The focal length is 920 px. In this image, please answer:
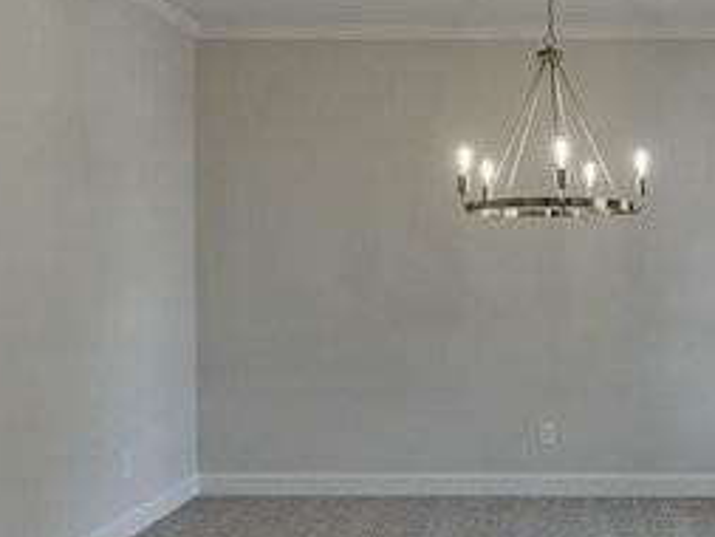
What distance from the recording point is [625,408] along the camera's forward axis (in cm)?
508

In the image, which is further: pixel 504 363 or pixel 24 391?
pixel 504 363

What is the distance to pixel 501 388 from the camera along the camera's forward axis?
5225 millimetres

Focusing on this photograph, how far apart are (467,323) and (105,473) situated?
1.99 meters

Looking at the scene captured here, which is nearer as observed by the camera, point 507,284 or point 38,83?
point 38,83

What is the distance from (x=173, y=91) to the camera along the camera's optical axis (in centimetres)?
531

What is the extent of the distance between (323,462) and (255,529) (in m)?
0.73

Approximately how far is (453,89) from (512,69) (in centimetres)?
36

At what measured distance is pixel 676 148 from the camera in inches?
197

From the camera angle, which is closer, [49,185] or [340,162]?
[49,185]

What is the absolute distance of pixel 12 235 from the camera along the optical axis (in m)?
3.91

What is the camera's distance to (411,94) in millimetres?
5295

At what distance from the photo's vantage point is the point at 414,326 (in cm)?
532

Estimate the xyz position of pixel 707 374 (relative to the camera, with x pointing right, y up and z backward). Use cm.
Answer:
(199, -61, -498)

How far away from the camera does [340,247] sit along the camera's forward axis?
212 inches

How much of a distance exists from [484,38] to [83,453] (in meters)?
2.96

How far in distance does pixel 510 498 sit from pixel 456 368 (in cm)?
79

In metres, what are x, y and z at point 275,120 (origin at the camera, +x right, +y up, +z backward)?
(-0.43, 0.85, -5.46)

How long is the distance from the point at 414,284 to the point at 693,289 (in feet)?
5.25

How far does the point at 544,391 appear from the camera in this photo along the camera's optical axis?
5180 millimetres

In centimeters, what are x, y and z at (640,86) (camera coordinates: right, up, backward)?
(161, 104, -505)
